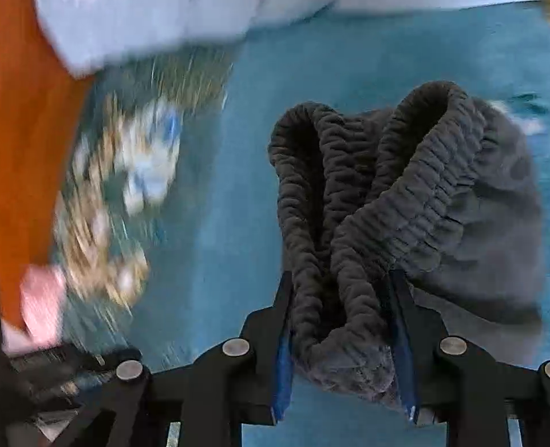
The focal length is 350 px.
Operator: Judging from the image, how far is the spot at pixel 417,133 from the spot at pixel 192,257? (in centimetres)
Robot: about 43.5 centimetres
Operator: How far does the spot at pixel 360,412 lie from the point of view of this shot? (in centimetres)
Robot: about 34.3 centimetres
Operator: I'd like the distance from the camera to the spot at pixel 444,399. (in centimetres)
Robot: about 6.4 centimetres
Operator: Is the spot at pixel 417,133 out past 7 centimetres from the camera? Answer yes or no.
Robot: yes
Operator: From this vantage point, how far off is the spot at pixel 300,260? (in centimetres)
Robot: about 12.2 centimetres
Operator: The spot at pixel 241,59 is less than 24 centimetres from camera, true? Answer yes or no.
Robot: no
